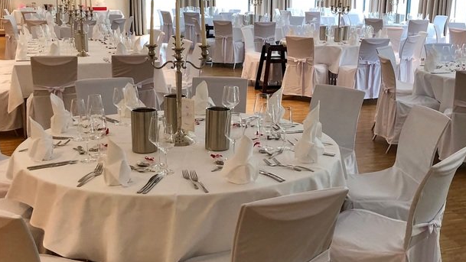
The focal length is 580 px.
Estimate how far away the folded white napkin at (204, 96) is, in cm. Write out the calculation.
Edge pixels: (203, 80), (198, 117)
Actual size ≈ 24.6 cm
Apparent size = √((203 − 198)² + (117 − 80)²) = 37 px
Depth = focal length × actual size ÷ apparent size = 580 × 24.6 ÷ 37 = 385.6 cm
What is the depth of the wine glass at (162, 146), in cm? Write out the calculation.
Edge pixels: (155, 113), (170, 170)
Actual size ≈ 29.7 cm
Apparent size = √((170 − 155)² + (170 − 113)²) = 59 px
Depth = focal length × actual size ÷ apparent size = 580 × 29.7 ÷ 59 = 292.0 cm
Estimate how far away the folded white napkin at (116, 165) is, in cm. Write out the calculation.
Edge pixels: (111, 140), (111, 186)
Actual size ≈ 20.0 cm
Apparent size = 186 − 140 = 46 px
Depth = focal length × actual size ÷ apparent size = 580 × 20.0 ÷ 46 = 252.2 cm
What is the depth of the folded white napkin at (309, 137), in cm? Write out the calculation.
Edge pixels: (317, 104), (317, 162)
Actual size ≈ 29.0 cm
Apparent size = 162 − 104 = 58 px
Depth = focal length × actual size ÷ apparent size = 580 × 29.0 ÷ 58 = 290.0 cm
